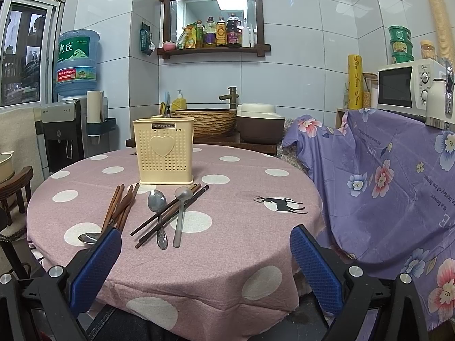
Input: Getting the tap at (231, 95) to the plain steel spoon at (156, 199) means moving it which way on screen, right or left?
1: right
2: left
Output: 2
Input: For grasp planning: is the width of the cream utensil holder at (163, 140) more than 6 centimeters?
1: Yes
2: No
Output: 1
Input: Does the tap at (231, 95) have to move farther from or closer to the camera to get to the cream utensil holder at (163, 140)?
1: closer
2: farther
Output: 1
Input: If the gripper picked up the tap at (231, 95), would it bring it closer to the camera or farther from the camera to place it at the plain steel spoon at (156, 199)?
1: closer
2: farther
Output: 1
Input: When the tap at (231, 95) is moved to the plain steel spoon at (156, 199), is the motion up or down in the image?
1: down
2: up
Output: 1
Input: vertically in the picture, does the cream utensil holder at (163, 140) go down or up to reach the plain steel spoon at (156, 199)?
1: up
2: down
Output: 2
